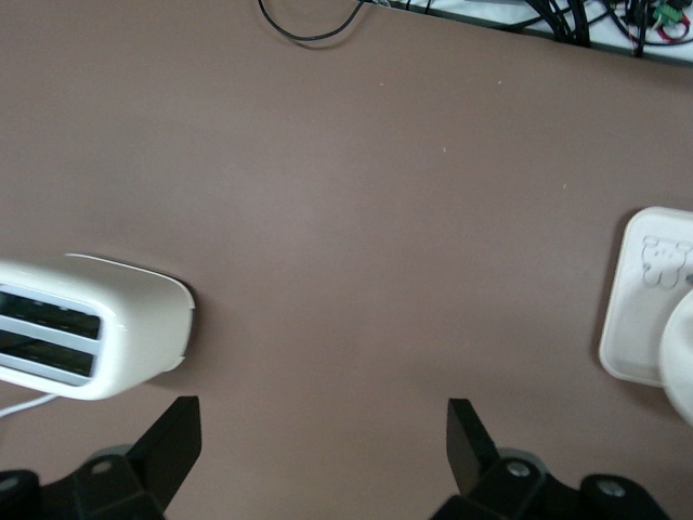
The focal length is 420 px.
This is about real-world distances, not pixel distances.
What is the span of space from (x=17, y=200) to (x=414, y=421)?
0.655m

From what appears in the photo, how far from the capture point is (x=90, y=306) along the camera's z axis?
437 millimetres

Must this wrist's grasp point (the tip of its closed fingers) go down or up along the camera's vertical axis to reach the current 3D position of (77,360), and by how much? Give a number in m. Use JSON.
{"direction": "down", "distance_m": 0.045}

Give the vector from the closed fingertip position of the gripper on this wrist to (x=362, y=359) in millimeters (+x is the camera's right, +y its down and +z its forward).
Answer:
(27, 66, 409)

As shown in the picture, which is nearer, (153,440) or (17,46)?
(153,440)

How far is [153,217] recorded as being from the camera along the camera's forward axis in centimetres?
59.5

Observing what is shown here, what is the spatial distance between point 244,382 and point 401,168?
0.367m

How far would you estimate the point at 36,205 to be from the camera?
2.004 ft

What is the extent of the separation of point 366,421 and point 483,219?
12.45 inches

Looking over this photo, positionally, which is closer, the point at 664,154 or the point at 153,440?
the point at 153,440

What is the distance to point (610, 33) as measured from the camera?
0.535 m

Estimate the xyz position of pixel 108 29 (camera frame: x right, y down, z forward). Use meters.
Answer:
(-0.344, -0.335, 0.594)

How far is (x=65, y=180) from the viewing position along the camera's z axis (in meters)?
0.606

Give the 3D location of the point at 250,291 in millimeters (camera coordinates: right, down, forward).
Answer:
(-138, 38, 585)

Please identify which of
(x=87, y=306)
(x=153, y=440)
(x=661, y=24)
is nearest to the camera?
(x=153, y=440)

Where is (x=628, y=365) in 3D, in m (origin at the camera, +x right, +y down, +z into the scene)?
(0.360, 0.131, 0.538)

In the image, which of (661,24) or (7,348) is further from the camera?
(661,24)

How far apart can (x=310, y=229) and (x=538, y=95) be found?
348 millimetres

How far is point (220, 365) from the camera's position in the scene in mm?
591

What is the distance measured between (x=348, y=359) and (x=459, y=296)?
173 mm

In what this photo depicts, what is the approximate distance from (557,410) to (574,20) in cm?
50.6

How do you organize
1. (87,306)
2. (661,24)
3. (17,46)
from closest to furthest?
(87,306) → (661,24) → (17,46)

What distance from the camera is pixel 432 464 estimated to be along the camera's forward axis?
0.568 meters

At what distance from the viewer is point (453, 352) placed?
56.2 cm

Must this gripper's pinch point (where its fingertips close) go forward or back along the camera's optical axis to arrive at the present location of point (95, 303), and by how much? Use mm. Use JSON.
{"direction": "forward", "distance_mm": 271}

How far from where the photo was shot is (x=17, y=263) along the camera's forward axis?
1.514 feet

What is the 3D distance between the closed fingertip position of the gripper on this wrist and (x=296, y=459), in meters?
0.475
